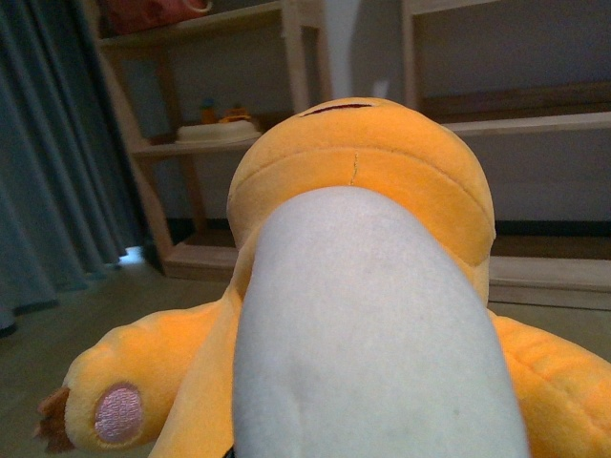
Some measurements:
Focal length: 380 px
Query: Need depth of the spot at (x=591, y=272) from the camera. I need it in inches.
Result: Approximately 34.7 inches.
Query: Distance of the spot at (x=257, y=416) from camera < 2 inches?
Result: No.
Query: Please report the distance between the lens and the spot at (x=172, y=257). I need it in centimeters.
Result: Approximately 119.8 centimeters.
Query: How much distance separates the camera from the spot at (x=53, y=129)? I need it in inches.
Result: Somewhere near 45.4 inches.
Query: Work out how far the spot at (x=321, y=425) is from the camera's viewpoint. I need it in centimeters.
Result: Around 8.8 centimeters.
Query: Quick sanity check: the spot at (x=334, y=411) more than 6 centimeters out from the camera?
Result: Yes.
